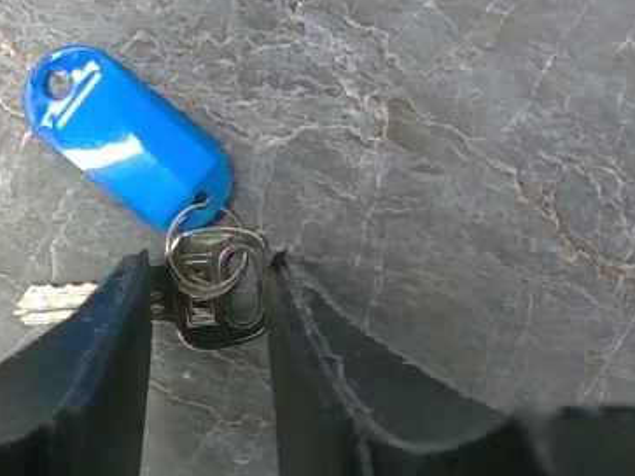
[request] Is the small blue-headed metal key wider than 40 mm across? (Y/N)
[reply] N
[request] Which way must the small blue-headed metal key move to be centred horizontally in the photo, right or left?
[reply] Right
